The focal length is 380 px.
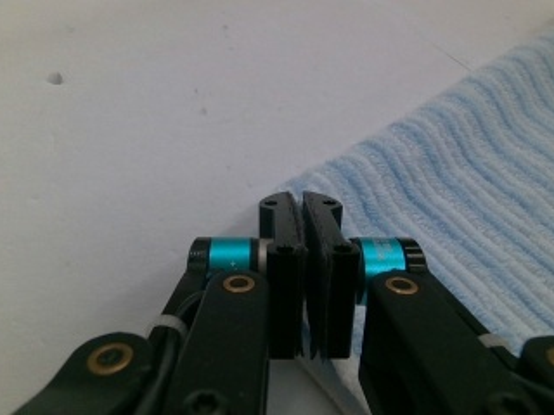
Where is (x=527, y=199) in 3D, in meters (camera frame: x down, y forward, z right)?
(-0.003, 0.158, 0.102)

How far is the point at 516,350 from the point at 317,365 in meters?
0.054

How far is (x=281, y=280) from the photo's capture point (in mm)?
79

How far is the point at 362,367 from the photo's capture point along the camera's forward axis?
0.078 meters

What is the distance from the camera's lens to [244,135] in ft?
0.490

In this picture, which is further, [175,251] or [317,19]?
[317,19]

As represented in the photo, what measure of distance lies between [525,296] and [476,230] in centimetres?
2.6

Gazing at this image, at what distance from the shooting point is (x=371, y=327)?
0.073 meters

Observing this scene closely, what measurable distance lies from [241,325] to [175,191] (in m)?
0.078

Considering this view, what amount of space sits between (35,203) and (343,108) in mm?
129

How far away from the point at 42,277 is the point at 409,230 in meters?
0.114

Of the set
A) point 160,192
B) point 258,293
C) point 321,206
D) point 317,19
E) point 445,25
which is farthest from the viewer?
point 445,25

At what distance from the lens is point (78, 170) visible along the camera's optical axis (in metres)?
0.124

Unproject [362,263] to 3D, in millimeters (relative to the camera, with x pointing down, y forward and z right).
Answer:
(12, 81, 18)

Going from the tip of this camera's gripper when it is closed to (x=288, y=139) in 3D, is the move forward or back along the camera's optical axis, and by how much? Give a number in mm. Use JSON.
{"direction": "forward", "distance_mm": 40}

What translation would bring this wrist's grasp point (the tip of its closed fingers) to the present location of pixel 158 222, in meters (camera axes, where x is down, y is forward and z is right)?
(-0.003, 0.006, -0.043)

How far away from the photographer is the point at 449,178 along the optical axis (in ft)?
0.508

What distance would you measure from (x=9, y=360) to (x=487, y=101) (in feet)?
0.680

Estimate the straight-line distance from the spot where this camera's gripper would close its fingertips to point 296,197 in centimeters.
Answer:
1.2

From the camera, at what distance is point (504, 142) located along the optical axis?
6.97 inches

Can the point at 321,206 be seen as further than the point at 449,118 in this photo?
No

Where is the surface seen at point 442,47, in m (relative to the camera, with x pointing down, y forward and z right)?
(-0.094, 0.224, 0.097)

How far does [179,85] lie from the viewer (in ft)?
0.516

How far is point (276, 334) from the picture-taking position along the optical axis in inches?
3.20

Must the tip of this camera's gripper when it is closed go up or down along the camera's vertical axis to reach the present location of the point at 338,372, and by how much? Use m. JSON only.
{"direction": "down", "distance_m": 0.032}

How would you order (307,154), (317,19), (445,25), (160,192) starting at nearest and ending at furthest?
1. (160,192)
2. (307,154)
3. (317,19)
4. (445,25)

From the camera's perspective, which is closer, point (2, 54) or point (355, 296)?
point (355, 296)
